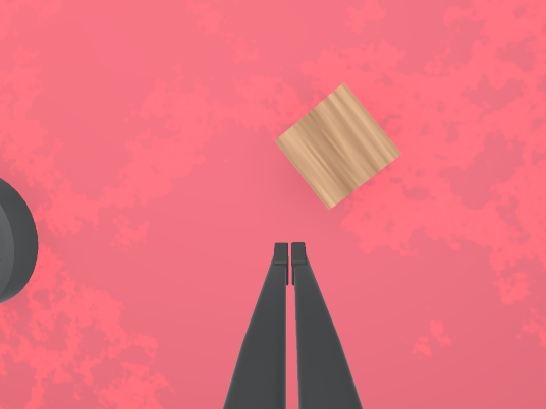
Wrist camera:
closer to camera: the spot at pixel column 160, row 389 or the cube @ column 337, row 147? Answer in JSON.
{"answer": "cube @ column 337, row 147"}
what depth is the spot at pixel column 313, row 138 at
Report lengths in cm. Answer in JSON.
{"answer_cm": 16.5}
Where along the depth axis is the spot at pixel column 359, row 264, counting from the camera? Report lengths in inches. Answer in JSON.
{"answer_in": 8.1}
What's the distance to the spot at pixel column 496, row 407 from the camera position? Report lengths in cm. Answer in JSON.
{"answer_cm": 19.7}
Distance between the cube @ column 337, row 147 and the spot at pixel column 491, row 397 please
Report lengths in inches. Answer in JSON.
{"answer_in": 6.3}
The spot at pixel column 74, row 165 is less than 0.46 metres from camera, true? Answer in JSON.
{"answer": true}
